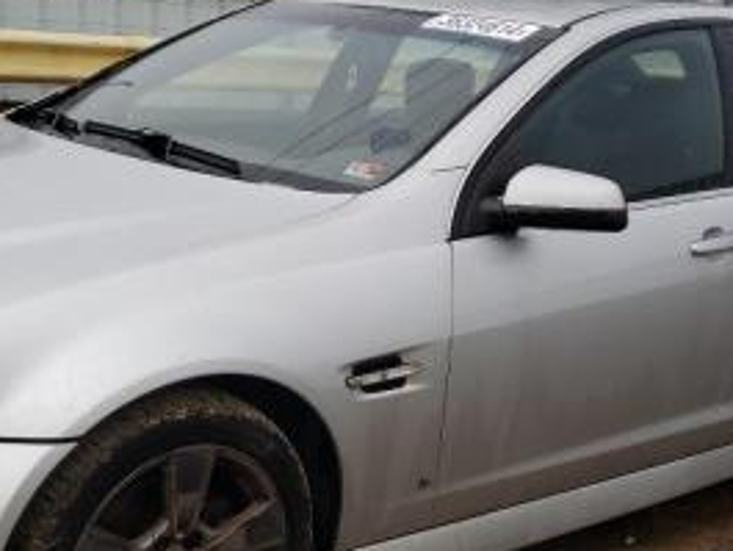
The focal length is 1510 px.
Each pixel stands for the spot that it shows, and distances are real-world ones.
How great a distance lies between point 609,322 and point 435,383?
1.97 ft

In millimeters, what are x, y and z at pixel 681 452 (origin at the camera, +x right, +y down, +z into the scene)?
(860, 485, 4144)

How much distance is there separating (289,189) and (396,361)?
483 mm

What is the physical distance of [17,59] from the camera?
9.08 meters

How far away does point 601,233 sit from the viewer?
3748mm

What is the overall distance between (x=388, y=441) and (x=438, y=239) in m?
0.47

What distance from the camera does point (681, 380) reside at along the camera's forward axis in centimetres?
402

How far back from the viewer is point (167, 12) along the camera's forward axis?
1145 centimetres

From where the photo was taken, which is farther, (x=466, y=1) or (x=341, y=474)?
(x=466, y=1)

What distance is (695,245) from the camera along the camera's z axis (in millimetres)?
4006

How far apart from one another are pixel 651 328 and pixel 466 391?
0.68 m

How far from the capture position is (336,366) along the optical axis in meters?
3.16

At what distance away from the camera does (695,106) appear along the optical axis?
14.0ft

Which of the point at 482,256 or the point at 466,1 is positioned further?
the point at 466,1

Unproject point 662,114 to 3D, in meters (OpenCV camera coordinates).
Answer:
(0.80, -0.43, 4.16)

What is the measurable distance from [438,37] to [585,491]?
126 centimetres

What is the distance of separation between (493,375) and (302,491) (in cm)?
59

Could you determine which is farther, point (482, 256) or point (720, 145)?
point (720, 145)

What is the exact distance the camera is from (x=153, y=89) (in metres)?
4.25

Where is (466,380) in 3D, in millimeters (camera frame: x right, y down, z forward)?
(225, 239, 3420)

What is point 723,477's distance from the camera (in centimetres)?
434
